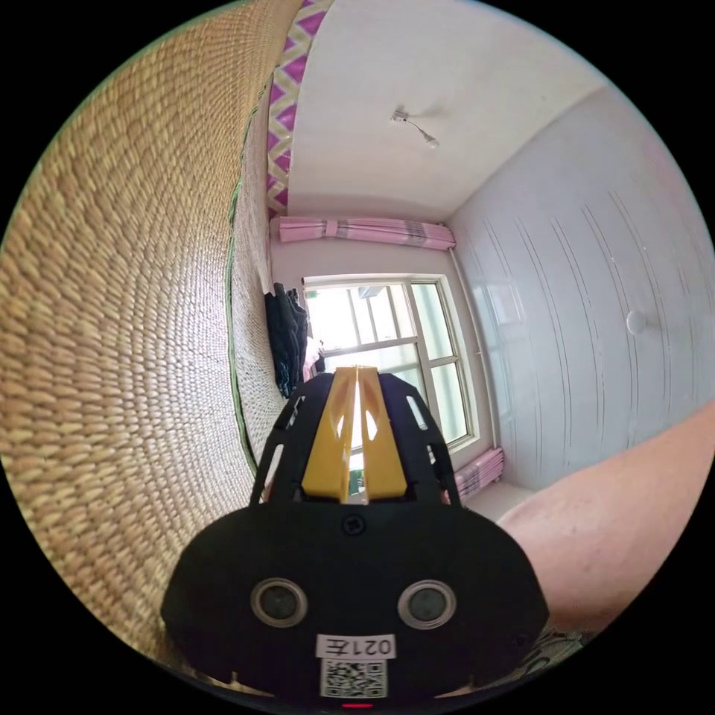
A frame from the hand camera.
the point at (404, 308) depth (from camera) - 9.7 ft
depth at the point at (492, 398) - 9.1 ft
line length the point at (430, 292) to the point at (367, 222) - 4.7 ft
